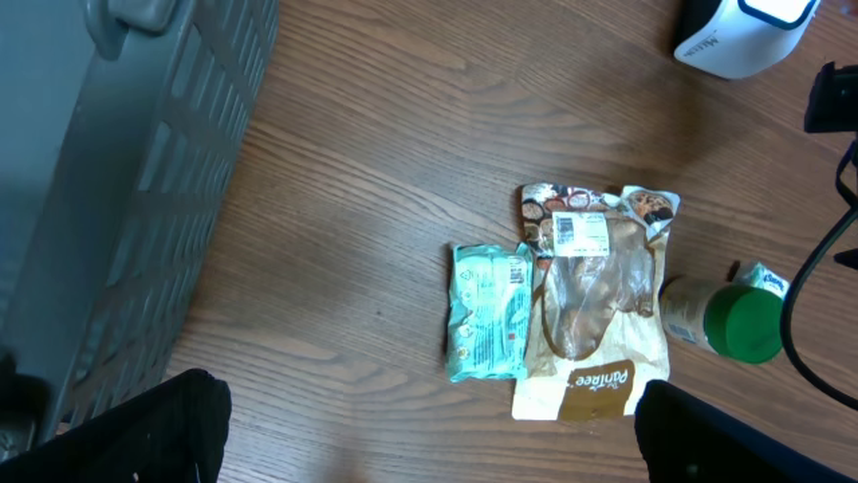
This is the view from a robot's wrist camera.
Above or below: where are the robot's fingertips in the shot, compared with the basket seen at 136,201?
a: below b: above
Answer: a
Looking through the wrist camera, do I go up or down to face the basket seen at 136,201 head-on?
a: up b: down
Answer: a
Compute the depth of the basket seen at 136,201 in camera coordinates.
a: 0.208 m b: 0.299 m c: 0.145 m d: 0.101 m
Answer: c
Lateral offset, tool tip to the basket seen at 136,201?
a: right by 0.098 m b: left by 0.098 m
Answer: b
